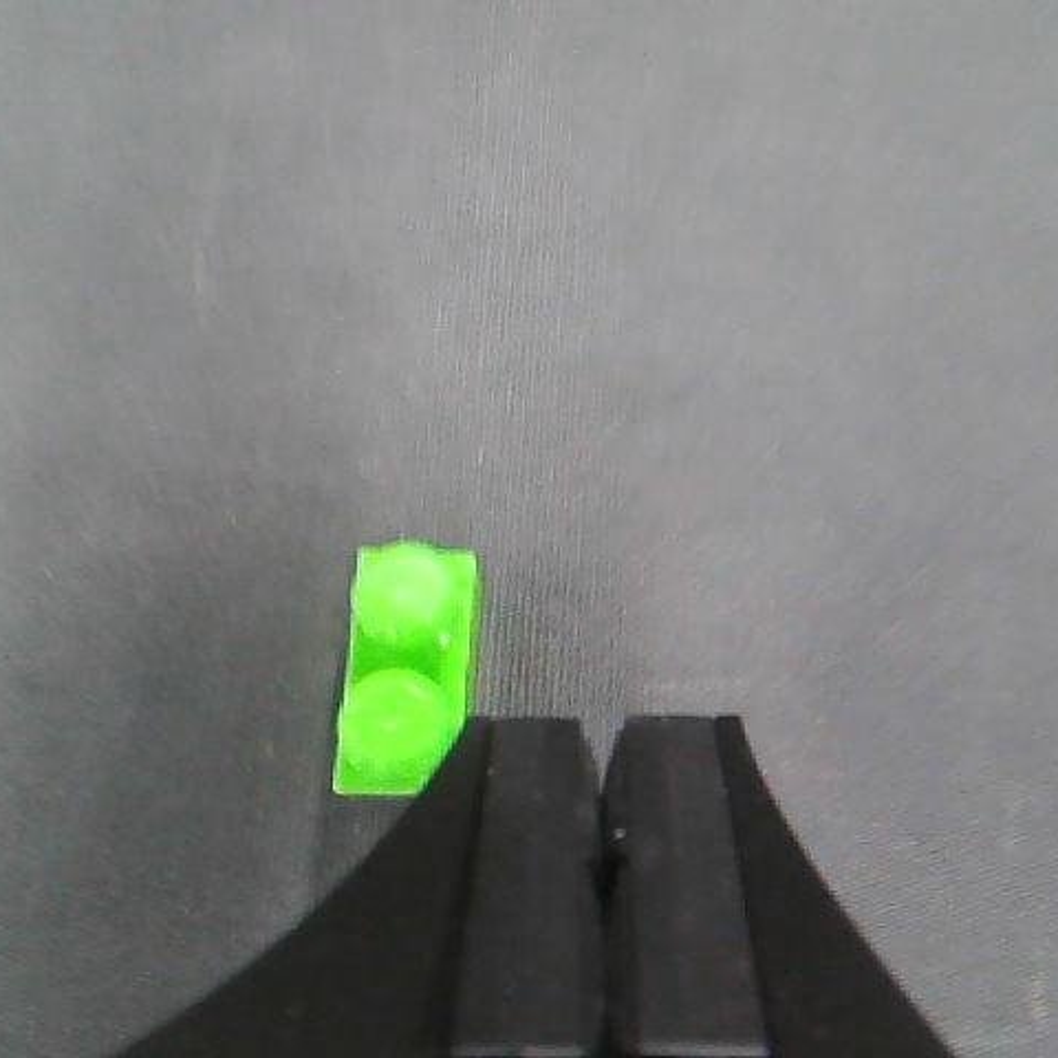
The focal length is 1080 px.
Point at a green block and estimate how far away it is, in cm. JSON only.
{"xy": [411, 671], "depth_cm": 27.0}
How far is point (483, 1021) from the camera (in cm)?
7.3
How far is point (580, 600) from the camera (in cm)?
32.7
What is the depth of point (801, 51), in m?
0.399
